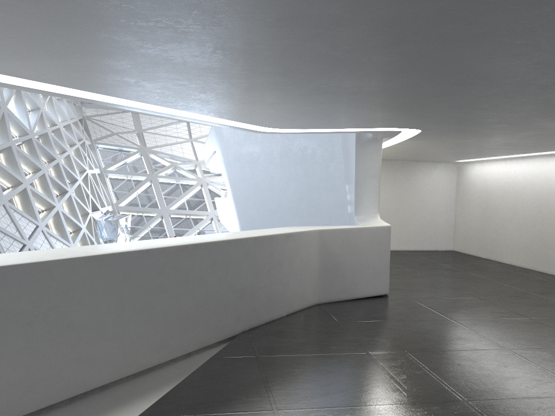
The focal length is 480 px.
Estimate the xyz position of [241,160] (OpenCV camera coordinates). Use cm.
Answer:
(-162, -216, 2166)

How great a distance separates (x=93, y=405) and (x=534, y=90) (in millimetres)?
6819

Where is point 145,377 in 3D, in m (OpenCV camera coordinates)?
(-1.81, 2.33, 6.60)

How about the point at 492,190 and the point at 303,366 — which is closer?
the point at 303,366

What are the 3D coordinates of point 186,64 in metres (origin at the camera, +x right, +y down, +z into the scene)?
(-0.96, -1.51, 5.03)

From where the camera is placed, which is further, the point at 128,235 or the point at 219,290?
the point at 128,235

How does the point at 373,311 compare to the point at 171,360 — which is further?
the point at 373,311

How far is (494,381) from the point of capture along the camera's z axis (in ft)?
21.3

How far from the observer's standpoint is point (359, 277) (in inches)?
441

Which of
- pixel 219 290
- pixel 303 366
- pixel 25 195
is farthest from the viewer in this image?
pixel 25 195

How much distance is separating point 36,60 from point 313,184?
43.3ft

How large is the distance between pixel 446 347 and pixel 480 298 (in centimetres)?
428

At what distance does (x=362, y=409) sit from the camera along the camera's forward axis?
18.3ft

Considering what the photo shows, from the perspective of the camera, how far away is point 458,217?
20.8 m

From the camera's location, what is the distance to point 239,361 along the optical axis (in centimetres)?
704

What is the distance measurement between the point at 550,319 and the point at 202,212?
41.6m

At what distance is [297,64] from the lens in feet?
16.7

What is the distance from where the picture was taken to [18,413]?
17.1ft

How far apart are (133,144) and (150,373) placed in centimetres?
4701

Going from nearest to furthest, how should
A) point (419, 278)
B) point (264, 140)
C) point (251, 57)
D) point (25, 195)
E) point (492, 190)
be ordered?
1. point (251, 57)
2. point (419, 278)
3. point (492, 190)
4. point (264, 140)
5. point (25, 195)

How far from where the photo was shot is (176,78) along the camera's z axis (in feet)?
18.4

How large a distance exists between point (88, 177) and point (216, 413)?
40450mm

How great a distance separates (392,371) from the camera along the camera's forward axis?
6.79 m
